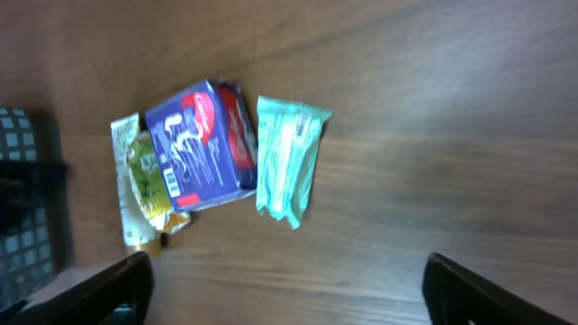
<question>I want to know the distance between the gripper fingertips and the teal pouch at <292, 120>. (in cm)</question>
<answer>about 21.9 cm</answer>
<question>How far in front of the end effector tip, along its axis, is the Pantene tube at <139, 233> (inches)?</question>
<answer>about 10.4 in</answer>
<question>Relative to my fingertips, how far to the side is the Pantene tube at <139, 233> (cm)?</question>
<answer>left by 21.3 cm</answer>
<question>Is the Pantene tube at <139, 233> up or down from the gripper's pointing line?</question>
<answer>down</answer>
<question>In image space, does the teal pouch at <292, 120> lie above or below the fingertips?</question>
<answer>above</answer>
